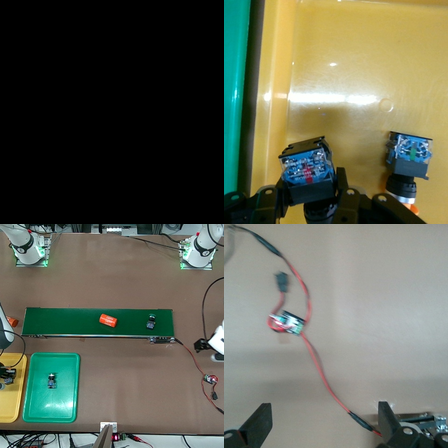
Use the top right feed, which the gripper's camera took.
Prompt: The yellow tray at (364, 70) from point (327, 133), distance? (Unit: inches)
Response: About 3.2in.

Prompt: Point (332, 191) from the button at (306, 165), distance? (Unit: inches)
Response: About 1.0in.

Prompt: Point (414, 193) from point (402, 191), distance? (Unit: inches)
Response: About 0.5in.

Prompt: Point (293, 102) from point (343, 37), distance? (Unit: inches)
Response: About 3.6in.

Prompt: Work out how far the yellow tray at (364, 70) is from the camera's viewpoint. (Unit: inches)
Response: About 8.0in.

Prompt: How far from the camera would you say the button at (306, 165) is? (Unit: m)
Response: About 0.126m.

